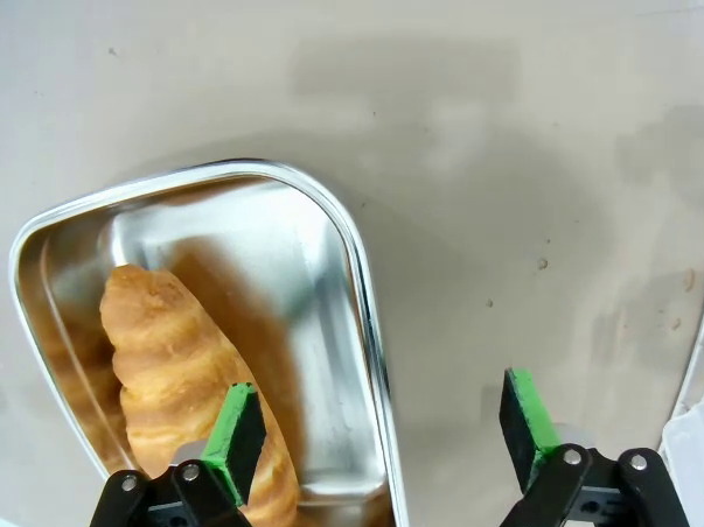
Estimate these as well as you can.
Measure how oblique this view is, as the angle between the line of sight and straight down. 20 degrees
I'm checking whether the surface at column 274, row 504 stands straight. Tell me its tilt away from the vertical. 45 degrees
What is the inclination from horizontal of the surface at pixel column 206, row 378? 53 degrees
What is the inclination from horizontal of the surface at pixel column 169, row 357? 30 degrees
